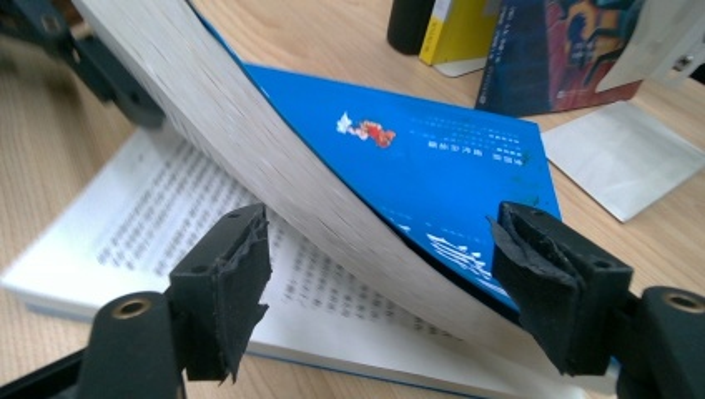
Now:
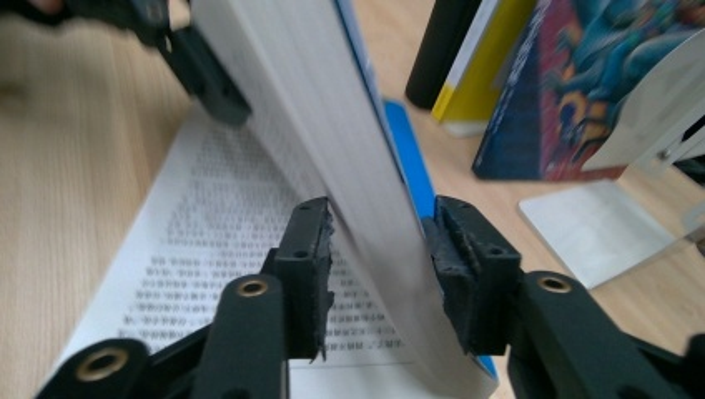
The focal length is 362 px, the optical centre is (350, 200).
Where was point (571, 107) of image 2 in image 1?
[580, 19]
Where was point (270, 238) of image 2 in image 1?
hidden
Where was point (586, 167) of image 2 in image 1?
[599, 88]
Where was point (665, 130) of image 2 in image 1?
[684, 33]
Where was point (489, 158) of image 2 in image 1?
[494, 94]
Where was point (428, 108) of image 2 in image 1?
[415, 54]
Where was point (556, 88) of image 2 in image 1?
[560, 1]
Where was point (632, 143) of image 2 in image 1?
[648, 53]
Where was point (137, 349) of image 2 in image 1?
on the gripper
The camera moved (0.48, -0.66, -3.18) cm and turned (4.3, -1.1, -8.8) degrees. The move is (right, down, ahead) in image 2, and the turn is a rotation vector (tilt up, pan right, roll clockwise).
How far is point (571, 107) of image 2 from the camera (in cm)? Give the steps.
In image 1: (580, 19)
Lens distortion: small
With the camera's turn undone = (580, 19) rotated by (-4.3, 1.1, 8.8) degrees = (605, 86)
Shift in x = 605 − 571 = 34 px
Pixels from centre = 605 − 350 = 255 px
Depth = (focal length × move right − pixels from centre × move ahead) ÷ shift = (362 × 0.48 − 255 × (-3.18)) ÷ 34 = (173.76 − (-810.9)) ÷ 34 = 984.66 ÷ 34 = 29.0 cm
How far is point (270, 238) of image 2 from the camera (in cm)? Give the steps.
In image 1: hidden, so can't triangulate
Depth ≈ 23.2 cm
